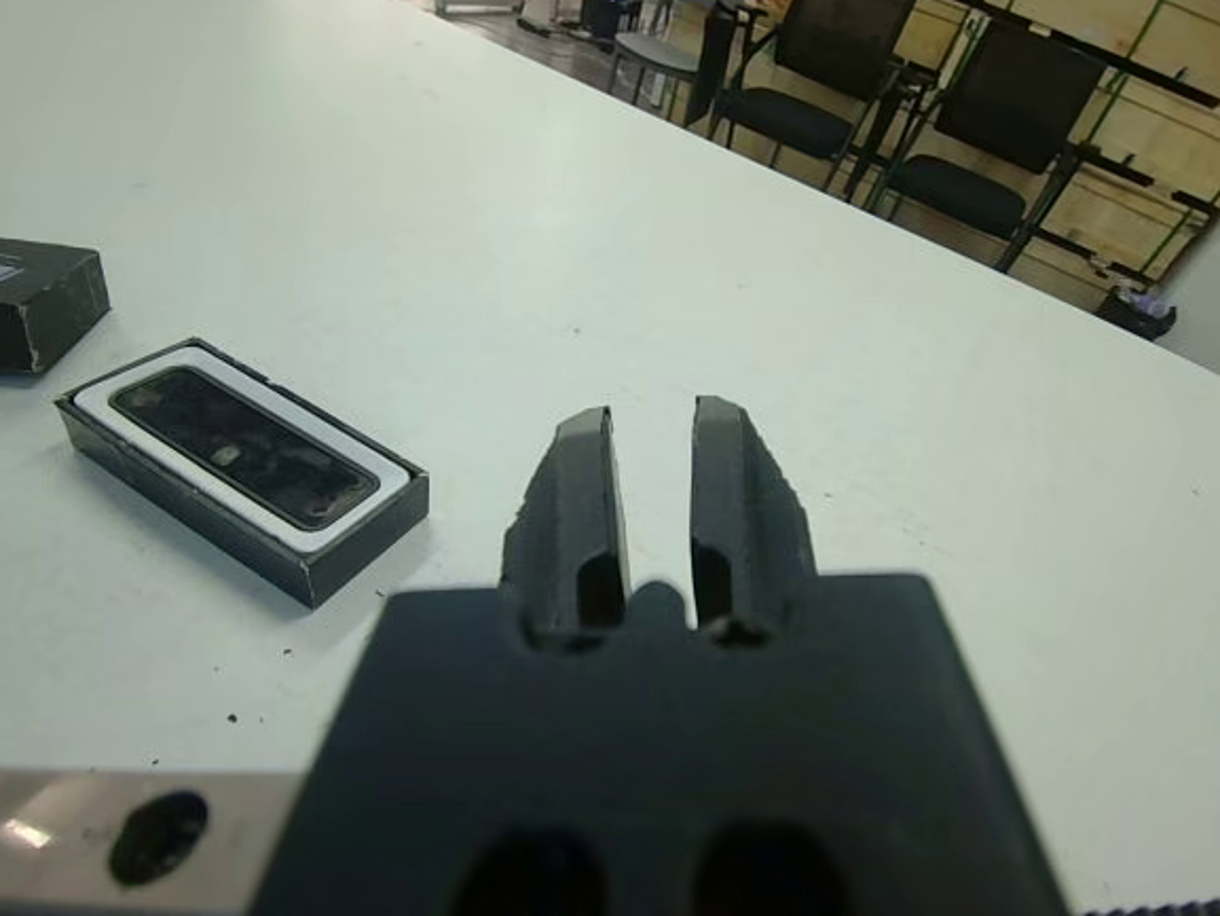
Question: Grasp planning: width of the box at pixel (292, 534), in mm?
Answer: 52 mm

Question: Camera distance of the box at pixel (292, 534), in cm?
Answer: 17.8 cm

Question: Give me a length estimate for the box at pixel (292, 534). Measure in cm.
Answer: 11.0 cm

